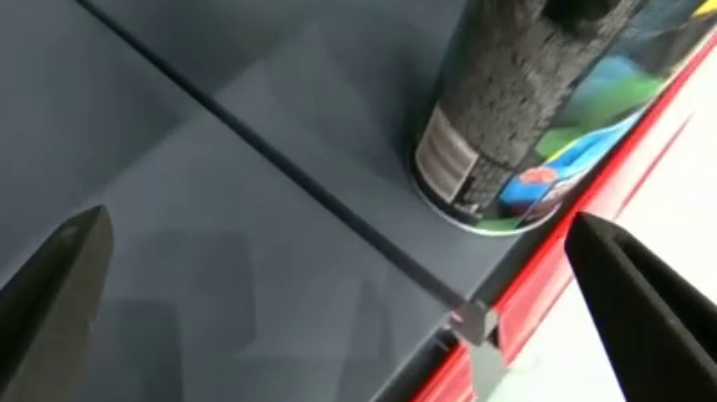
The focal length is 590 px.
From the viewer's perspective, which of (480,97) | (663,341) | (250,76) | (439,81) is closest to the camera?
(663,341)

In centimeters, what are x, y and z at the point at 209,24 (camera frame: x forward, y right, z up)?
(27.5, -6.9, 8.0)

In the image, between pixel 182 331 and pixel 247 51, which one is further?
pixel 247 51

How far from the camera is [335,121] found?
0.847 ft

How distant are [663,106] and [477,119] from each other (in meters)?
0.139

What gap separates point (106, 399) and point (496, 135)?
15.5 cm

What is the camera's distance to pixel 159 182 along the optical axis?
0.232m

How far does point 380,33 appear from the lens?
287 millimetres

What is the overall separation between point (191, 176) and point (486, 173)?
113 millimetres

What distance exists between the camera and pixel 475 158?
210 millimetres

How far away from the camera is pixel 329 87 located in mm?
267

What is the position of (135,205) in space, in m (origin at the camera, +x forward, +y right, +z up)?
(0.225, -0.087, -0.002)

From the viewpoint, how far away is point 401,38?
28.7 cm

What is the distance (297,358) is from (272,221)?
0.181 ft

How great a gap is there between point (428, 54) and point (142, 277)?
0.163m

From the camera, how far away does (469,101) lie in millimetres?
196

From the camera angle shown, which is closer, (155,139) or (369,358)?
(369,358)

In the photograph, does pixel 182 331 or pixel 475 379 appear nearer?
pixel 182 331

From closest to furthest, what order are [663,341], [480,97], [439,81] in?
[663,341] → [480,97] → [439,81]

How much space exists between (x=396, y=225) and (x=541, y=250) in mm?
61

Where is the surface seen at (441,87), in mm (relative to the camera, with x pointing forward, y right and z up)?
(213, 28, 38)

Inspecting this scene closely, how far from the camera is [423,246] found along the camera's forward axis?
0.234 metres

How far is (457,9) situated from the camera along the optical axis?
30.1 cm
